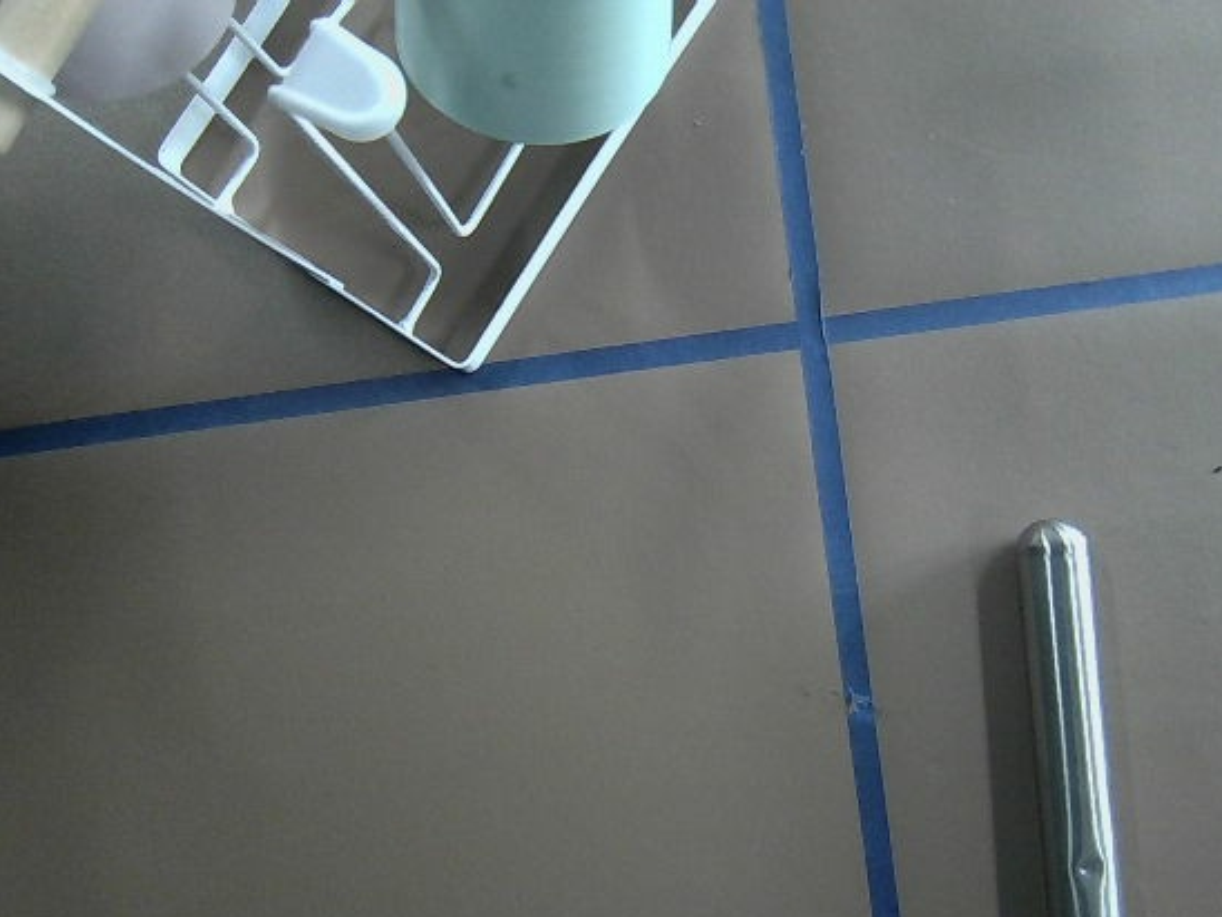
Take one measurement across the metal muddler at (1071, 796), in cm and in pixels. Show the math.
True span ~ 2.2 cm
Edge pixels: (1043, 798), (1109, 794)
Span in the image = sqrt((1109 - 1043)**2 + (798 - 794)**2) = 66 px
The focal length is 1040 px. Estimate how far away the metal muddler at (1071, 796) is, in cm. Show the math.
Depth = focal length * true span / span in the image = 1040 * 2.2 / 66 = 34.7 cm
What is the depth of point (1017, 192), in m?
0.37
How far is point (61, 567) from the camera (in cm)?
37.6
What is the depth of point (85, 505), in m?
0.38
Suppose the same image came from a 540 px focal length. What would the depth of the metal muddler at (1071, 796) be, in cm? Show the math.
Depth = focal length * true span / span in the image = 540 * 2.2 / 66 = 18.0 cm
